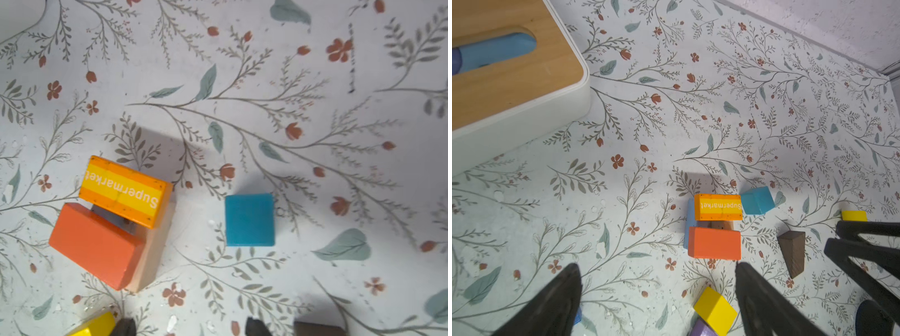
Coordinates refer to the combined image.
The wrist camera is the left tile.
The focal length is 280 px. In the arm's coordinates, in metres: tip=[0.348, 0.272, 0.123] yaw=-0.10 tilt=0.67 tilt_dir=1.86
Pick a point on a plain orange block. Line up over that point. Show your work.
Plain orange block: pixel (98, 243)
Going straight down, the gripper lands at: (230, 275)
Gap right in the picture: about -0.079 m
Gap up in the picture: about 0.023 m
Picture right, in the arm's axes = (cos(yaw), sin(yaw)) = (cos(-0.10), sin(-0.10)) = (0.995, -0.100)
Picture up, in the arm's axes = (-sin(yaw), cos(yaw)) = (0.100, 0.995)
Move = gap right * picture right + gap up * picture up = -0.079 * (0.995, -0.100) + 0.023 * (0.100, 0.995) = (-0.076, 0.031) m
Goal = tip + move = (0.348, 0.272) + (-0.076, 0.031) = (0.272, 0.303) m
Distance to move = sqrt((-0.076)^2 + 0.031^2) = 0.082 m
Lined up before moving (within 0.02 m)? 0.082 >= 0.02, so no
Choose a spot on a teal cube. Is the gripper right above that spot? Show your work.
Teal cube: pixel (250, 220)
Going straight down, the gripper lands at: (230, 275)
Gap right in the picture: about 0.016 m
Gap up in the picture: about 0.037 m
Picture right, in the arm's axes = (cos(yaw), sin(yaw)) = (cos(-0.10), sin(-0.10)) = (0.995, -0.100)
Picture up, in the arm's axes = (-sin(yaw), cos(yaw)) = (0.100, 0.995)
Move = gap right * picture right + gap up * picture up = 0.016 * (0.995, -0.100) + 0.037 * (0.100, 0.995) = (0.020, 0.035) m
Goal = tip + move = (0.348, 0.272) + (0.020, 0.035) = (0.368, 0.307) m
Distance to move = sqrt(0.020^2 + 0.035^2) = 0.040 m
Lined up (within 0.02 m)? 0.040 >= 0.02, so no
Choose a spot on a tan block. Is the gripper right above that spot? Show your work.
Tan block: pixel (155, 245)
Going straight down, the gripper lands at: (230, 275)
Gap right in the picture: about -0.049 m
Gap up in the picture: about 0.020 m
Picture right, in the arm's axes = (cos(yaw), sin(yaw)) = (cos(-0.10), sin(-0.10)) = (0.995, -0.100)
Picture up, in the arm's axes = (-sin(yaw), cos(yaw)) = (0.100, 0.995)
Move = gap right * picture right + gap up * picture up = -0.049 * (0.995, -0.100) + 0.020 * (0.100, 0.995) = (-0.047, 0.025) m
Goal = tip + move = (0.348, 0.272) + (-0.047, 0.025) = (0.301, 0.297) m
Distance to move = sqrt((-0.047)^2 + 0.025^2) = 0.053 m
Lined up (within 0.02 m)? 0.053 >= 0.02, so no
